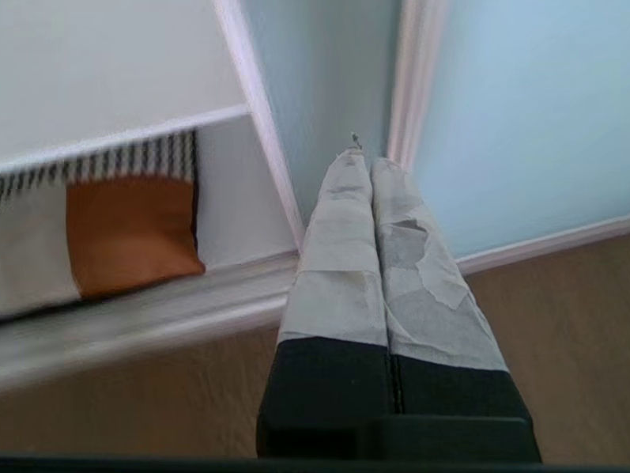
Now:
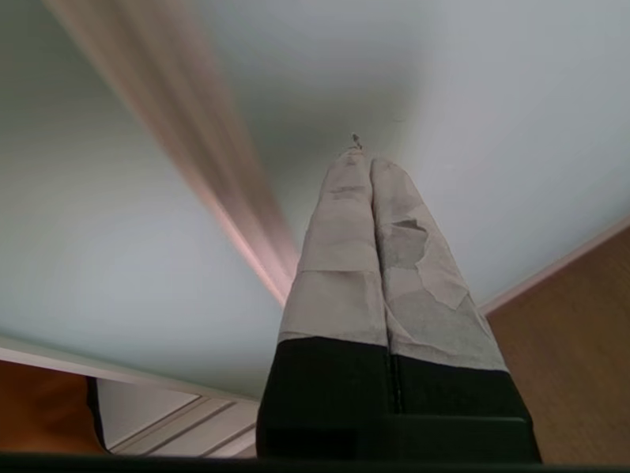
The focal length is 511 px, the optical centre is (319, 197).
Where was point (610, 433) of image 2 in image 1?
[579, 379]
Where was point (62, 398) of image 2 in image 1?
[170, 222]
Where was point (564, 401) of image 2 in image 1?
[548, 345]
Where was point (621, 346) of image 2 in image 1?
[609, 318]
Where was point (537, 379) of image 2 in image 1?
[530, 323]
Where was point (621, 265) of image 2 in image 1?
[629, 255]
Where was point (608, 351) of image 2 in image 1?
[596, 319]
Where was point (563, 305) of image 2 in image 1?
[569, 274]
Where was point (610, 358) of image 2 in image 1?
[597, 324]
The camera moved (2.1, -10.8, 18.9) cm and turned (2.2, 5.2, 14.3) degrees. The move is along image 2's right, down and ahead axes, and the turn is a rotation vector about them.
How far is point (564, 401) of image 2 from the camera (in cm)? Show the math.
In image 1: (548, 345)
Lens distortion: small
With the camera's turn undone = (548, 345) rotated by (-2.2, -5.2, -14.3) degrees = (527, 306)
Parallax in y = 306 - 401 = -95 px
Pixels from centre = 306 - 197 = 109 px
Depth = (focal length * move down - pixels from centre * move ahead) / parallax = (511 * (-10.8) - 109 * 18.9) / (-95) = (-5518.8 - 2060.1) / (-95) = -7578.9 / (-95) = 79.8 cm
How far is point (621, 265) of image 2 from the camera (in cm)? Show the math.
In image 1: (629, 255)
Lens distortion: small
With the camera's turn undone = (629, 255) rotated by (-2.2, -5.2, -14.3) degrees = (576, 202)
Parallax in y = 202 - 265 = -63 px
Pixels from centre = 202 - 197 = 5 px
Depth = (focal length * move down - pixels from centre * move ahead) / parallax = (511 * (-10.8) - 5 * 18.9) / (-63) = (-5518.8 - 94.5) / (-63) = -5613.3 / (-63) = 89.1 cm
